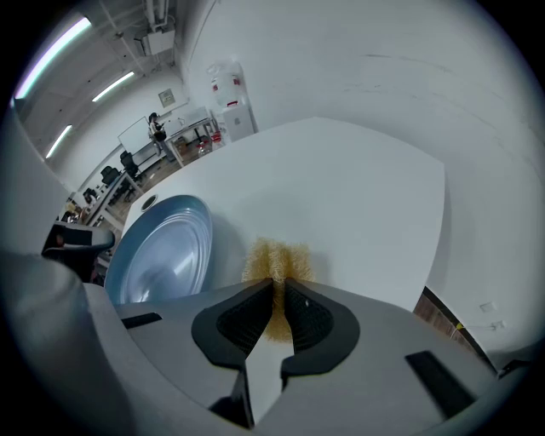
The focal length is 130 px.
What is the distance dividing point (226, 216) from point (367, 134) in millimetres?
506

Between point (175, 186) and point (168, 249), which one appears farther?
point (175, 186)

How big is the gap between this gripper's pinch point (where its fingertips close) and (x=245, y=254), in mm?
53

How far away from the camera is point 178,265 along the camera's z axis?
146 millimetres

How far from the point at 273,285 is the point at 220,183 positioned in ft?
0.76

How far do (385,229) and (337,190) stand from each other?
92mm

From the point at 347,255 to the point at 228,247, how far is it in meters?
0.14

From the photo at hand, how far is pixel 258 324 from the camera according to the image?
0.261ft

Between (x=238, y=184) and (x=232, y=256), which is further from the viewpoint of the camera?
(x=238, y=184)

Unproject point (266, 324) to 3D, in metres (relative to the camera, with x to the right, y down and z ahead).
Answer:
(-0.011, 0.092, 0.091)

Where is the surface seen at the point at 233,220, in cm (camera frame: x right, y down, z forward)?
(-6.7, 0.4, 18.4)

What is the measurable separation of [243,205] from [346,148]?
0.941 feet

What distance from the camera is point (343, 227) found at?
0.15m

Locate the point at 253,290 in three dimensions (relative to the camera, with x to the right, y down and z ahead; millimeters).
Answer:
(-18, 52, 83)

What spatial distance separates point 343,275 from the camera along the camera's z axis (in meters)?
0.12

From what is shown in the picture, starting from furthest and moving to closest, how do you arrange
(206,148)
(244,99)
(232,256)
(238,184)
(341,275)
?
(206,148) → (244,99) → (238,184) → (232,256) → (341,275)

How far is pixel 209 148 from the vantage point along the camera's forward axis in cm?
171.3

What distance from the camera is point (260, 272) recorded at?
0.11 m

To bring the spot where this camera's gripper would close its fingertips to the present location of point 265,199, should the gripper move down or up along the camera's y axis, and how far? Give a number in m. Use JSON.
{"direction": "up", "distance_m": 0.081}

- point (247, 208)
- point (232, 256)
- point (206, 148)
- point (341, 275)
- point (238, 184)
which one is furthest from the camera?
point (206, 148)

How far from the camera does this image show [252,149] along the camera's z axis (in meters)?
0.34

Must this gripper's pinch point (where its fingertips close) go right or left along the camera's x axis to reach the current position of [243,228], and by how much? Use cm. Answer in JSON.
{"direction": "left", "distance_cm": 4.2}

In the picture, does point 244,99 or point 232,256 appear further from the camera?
point 244,99

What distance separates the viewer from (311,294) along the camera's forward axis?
0.239ft

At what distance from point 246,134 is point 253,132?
81 millimetres

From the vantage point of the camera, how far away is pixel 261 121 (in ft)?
3.46

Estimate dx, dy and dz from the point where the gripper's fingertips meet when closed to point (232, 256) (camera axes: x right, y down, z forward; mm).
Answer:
(-49, -5, 40)
